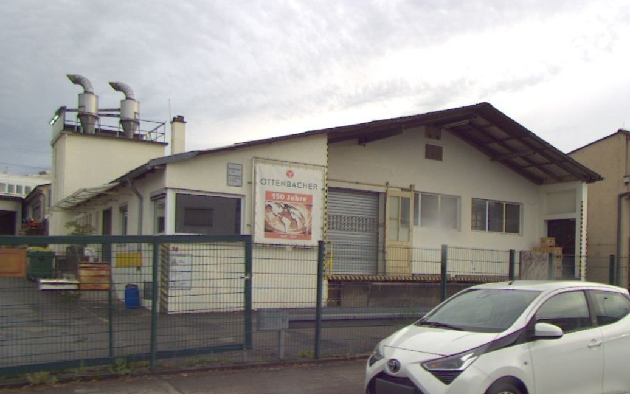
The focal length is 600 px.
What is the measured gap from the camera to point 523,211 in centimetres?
2517

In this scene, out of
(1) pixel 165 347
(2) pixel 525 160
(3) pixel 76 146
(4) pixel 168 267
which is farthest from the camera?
(3) pixel 76 146

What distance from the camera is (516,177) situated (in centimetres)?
2509

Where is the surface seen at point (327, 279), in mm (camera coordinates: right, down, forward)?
(369, 2393, 17788)

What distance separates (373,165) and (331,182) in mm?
1711

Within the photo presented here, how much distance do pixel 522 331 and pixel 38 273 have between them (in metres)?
5.37

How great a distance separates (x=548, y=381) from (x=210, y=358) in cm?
442

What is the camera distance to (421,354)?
5480 millimetres

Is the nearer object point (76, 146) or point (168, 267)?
point (168, 267)

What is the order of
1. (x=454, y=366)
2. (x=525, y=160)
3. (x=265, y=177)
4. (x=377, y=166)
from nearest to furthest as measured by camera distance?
(x=454, y=366) → (x=265, y=177) → (x=377, y=166) → (x=525, y=160)

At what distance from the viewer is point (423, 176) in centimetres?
2243

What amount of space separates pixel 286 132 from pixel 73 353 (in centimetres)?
1035

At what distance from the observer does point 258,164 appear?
54.0ft

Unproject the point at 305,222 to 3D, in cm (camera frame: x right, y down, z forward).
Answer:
(-26, 72, 1708)

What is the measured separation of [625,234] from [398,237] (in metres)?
12.2

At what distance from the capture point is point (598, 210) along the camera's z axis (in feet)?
90.9

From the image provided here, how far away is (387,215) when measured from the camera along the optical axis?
70.3 ft

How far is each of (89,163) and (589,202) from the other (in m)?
23.3

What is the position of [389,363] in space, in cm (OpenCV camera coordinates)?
(72, 154, 567)

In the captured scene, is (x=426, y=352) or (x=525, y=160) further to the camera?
(x=525, y=160)

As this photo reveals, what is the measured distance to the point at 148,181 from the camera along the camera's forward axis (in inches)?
639

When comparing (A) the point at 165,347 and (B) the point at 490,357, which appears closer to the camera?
(B) the point at 490,357

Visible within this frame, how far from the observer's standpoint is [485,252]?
78.2ft
